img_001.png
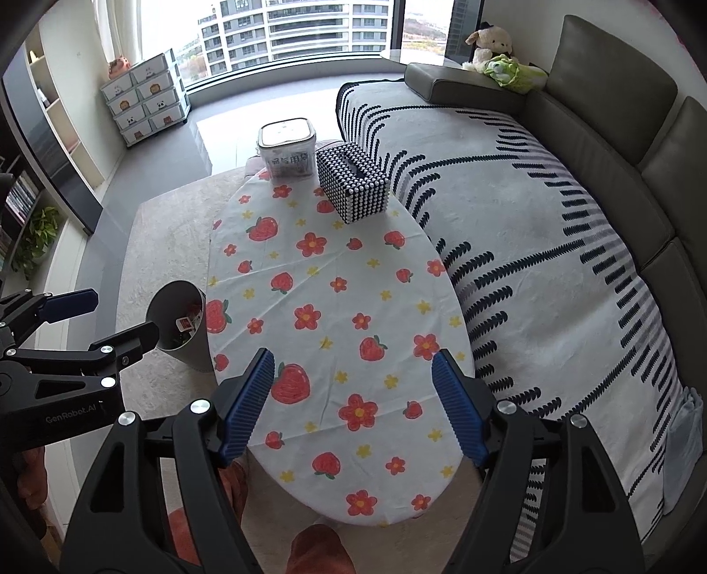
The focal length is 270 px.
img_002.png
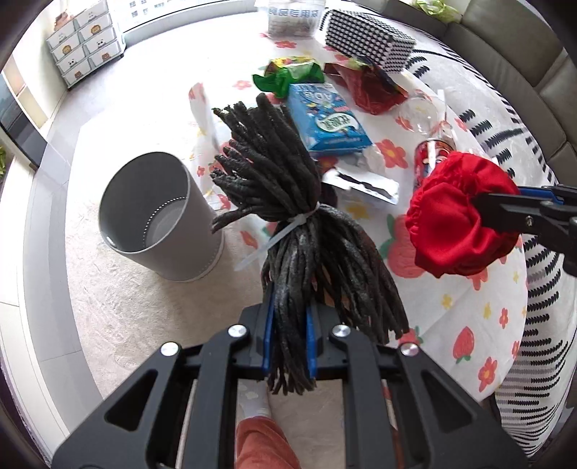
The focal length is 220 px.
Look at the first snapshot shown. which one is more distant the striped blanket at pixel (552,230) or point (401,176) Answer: point (401,176)
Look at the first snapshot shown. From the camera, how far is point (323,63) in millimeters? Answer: 2027
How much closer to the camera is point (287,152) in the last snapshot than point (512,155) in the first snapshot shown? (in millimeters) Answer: 668
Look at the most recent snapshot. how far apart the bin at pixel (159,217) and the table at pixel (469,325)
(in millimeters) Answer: 753
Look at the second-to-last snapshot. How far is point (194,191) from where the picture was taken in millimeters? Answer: 1287
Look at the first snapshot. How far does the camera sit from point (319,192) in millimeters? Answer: 702
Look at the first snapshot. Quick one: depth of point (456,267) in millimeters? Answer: 628
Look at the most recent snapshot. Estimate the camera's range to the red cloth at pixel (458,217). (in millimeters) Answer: 88
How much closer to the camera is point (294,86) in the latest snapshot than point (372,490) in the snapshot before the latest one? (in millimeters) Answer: 133
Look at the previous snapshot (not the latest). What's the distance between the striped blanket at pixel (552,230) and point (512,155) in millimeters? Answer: 343
